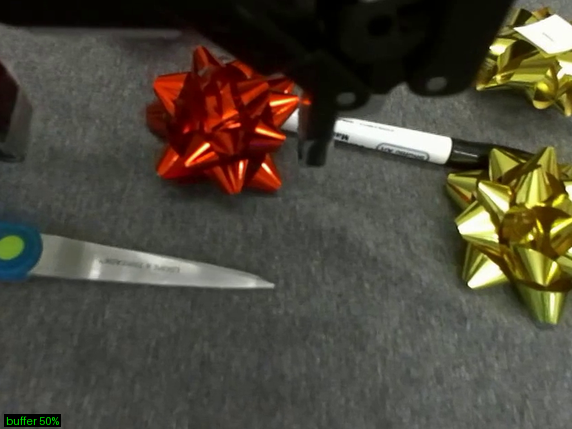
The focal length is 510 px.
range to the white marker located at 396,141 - 22.8 centimetres
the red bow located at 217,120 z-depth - 19.4 centimetres
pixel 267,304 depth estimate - 19.0 centimetres
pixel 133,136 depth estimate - 21.7 centimetres
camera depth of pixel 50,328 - 17.3 centimetres
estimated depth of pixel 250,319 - 18.6 centimetres
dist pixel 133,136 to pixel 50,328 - 8.7 centimetres
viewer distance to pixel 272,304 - 19.1 centimetres
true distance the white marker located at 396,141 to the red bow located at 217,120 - 8.3 centimetres
